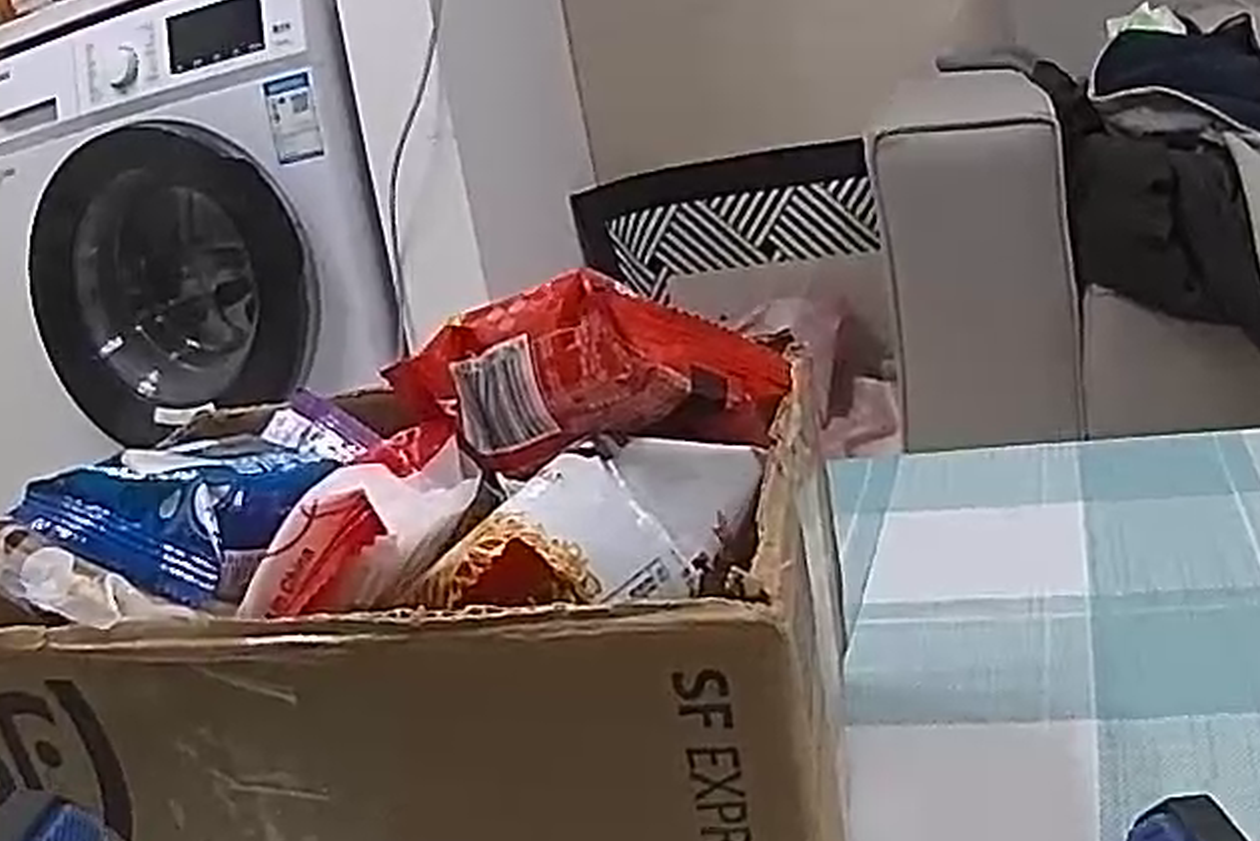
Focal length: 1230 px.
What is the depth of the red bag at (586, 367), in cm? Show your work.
Physical size ≈ 9.2 cm
Edges: (399, 391), (770, 345)
Size in the image = sqrt((770 - 399)^2 + (391 - 345)^2) = 374 px
Distance from the camera = focal length * physical size / size in the image = 1230 * 9.2 / 374 = 30.3 cm
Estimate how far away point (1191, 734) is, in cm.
32.4
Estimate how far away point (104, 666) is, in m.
0.24
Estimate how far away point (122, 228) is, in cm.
181.6
